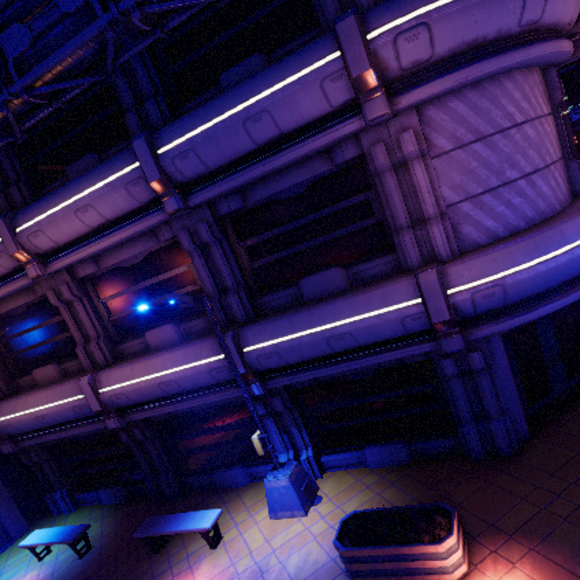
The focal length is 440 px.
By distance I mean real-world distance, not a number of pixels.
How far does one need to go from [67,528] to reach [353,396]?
372 inches

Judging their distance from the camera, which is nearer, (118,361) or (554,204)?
(554,204)

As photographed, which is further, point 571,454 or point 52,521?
point 52,521

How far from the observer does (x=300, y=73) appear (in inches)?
329

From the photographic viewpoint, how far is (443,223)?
8756mm

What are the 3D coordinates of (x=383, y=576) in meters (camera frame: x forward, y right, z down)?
(7.27, 1.67, 5.08)

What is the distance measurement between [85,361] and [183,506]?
5234 millimetres

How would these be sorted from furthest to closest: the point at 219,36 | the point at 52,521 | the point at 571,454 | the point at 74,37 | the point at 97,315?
the point at 52,521, the point at 97,315, the point at 219,36, the point at 571,454, the point at 74,37

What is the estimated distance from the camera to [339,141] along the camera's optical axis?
925 cm

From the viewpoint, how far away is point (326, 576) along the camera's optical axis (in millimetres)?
8079

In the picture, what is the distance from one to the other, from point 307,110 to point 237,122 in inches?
55.6

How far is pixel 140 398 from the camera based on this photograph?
12.1m

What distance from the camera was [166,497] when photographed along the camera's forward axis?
13.8 meters

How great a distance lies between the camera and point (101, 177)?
10494 mm

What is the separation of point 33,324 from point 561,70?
21264 millimetres

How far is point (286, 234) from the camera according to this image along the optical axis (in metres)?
10.6

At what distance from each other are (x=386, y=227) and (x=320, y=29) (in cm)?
406

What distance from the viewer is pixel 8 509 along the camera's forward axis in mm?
15280

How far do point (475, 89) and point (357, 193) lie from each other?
2.96 meters

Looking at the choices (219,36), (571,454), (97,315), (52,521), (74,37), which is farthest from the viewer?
(52,521)

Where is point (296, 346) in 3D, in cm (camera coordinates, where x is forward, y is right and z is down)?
(975, 16, 131)

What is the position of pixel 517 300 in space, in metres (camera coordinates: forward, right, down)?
(8.30, 4.46, 0.22)

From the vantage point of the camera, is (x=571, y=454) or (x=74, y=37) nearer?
(x=74, y=37)
